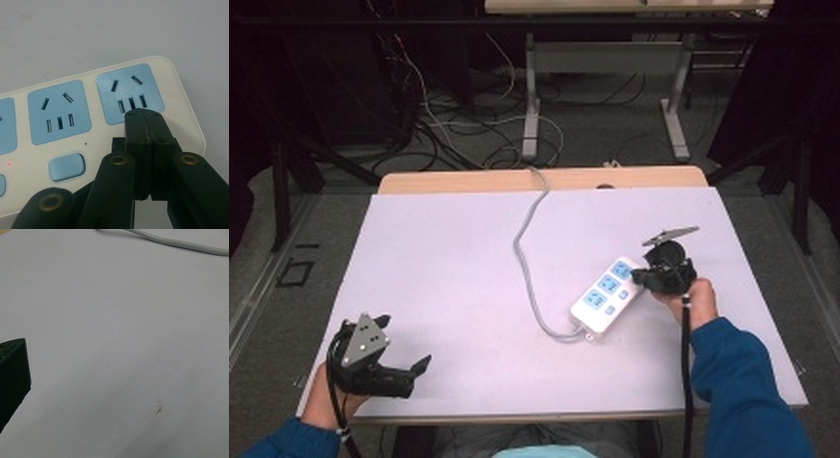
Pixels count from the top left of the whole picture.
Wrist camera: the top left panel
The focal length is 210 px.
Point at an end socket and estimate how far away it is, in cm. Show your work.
Location: (129, 91)
Opposite edges: (101, 100), (157, 86)
Span in pixels = sqrt((157 - 101)^2 + (100 - 86)^2) = 58 px
Real span ≈ 3.4 cm
Distance from the camera = focal length * real span / span in pixels = 210 * 3.4 / 58 = 12.3 cm
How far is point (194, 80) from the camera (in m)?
0.155
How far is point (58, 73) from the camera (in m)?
0.165
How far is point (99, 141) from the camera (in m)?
0.112
